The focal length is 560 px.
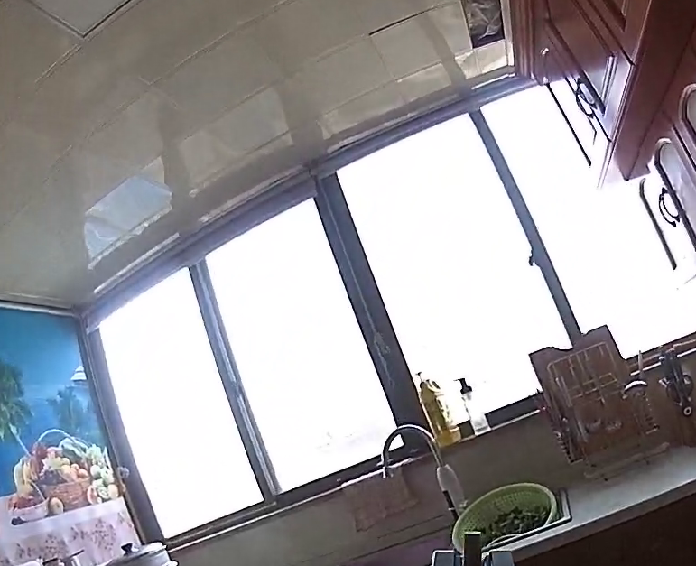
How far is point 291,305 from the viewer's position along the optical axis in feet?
7.457

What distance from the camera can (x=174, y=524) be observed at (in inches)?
89.50

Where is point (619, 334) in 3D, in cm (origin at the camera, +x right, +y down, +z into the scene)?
(95.2, 15.5, 179.6)

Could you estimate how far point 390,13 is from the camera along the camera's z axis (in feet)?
5.132

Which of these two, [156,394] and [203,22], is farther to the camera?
[156,394]

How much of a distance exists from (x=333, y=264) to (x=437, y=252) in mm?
417

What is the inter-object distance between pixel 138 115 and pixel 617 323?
1752mm

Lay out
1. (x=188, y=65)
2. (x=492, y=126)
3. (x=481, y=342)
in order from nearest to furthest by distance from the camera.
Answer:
(x=188, y=65), (x=481, y=342), (x=492, y=126)

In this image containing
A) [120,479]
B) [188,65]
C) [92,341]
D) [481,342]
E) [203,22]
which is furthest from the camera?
[92,341]

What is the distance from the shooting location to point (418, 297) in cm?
209.4

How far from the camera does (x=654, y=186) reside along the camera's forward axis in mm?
1515

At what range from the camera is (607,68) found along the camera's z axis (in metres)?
1.193

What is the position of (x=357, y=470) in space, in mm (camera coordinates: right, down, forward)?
(28, 707, 2031)

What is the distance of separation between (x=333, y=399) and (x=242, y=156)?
1005mm

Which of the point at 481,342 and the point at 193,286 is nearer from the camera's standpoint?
the point at 481,342

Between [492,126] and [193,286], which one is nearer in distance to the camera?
[492,126]

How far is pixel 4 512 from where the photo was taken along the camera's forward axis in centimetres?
162.6

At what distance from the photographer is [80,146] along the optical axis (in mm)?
1598

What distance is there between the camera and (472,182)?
2117mm

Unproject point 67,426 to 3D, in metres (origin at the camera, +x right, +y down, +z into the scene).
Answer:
(-1.253, 0.533, 2.163)

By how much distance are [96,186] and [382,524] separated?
1.560 meters

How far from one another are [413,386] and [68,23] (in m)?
1.660

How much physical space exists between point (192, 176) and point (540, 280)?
4.466 ft
